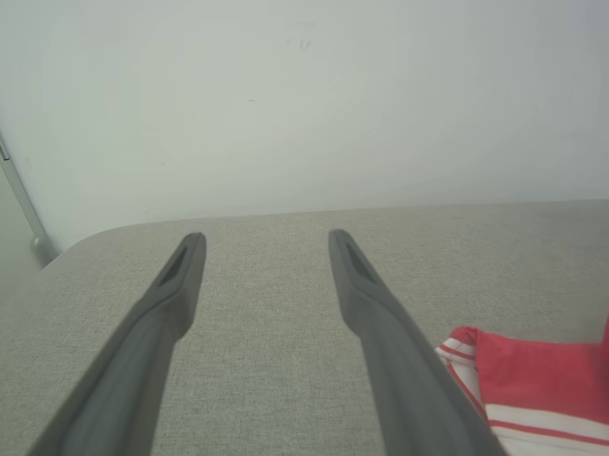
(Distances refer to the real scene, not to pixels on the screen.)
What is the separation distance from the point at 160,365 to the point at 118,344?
0.034 feet

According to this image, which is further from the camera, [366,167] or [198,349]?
[366,167]

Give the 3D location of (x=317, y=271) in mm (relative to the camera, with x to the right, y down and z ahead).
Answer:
(15, 48, 358)

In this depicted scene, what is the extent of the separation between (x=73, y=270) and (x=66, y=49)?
0.451 m

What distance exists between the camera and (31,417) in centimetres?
21.9

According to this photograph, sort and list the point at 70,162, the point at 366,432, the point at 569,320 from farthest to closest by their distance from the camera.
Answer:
the point at 70,162, the point at 569,320, the point at 366,432

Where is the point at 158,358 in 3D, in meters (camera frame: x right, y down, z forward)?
(-0.032, 0.029, 0.068)

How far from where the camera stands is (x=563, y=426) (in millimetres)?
204

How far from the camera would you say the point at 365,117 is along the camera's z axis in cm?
62.5

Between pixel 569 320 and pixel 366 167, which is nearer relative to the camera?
pixel 569 320

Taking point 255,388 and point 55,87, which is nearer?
point 255,388

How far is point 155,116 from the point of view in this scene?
611 millimetres

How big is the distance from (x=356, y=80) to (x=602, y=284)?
18.87 inches

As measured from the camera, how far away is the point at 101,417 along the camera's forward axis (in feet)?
0.172

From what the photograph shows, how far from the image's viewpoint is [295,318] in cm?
29.8

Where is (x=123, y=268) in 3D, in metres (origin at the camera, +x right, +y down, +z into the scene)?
(-0.234, 0.053, 0.387)

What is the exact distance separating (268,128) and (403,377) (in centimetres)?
61.8

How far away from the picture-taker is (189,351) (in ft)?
0.869

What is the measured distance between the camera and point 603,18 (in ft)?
1.818

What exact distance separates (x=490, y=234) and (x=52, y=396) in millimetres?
497

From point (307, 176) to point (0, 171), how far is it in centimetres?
68.4

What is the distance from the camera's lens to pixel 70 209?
719mm

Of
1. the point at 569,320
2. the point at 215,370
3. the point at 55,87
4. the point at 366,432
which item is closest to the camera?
the point at 366,432
